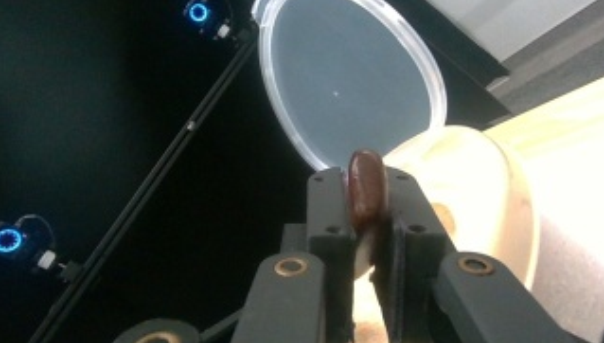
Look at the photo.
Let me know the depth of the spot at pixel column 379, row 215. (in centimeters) 8.7 centimeters
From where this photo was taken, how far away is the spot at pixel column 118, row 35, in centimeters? 126.4 centimeters
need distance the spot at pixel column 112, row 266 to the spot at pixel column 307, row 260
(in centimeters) 119.7 centimeters
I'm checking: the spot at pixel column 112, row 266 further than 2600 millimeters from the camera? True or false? false
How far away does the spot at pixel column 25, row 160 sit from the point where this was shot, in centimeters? 109.6 centimeters
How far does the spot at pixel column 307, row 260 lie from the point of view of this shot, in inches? 2.9 inches
